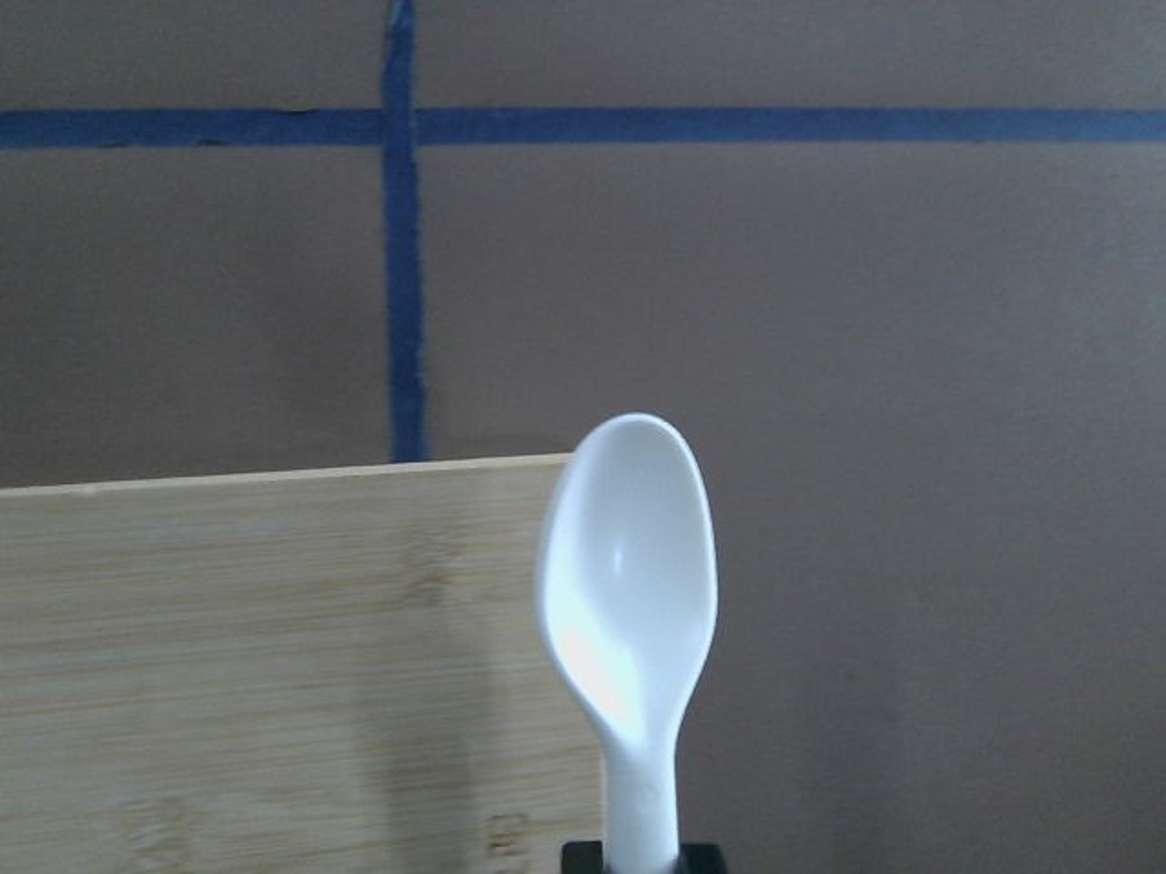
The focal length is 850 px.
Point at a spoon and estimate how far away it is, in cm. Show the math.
Location: (625, 578)
Edges: (545, 643), (709, 643)
Span in pixels = 709 − 545 = 164 px
True span ≈ 2.9 cm
Depth = focal length × true span / span in pixels = 850 × 2.9 / 164 = 15.0 cm
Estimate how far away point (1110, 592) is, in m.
0.254
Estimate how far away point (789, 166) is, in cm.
24.3
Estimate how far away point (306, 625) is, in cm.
20.0
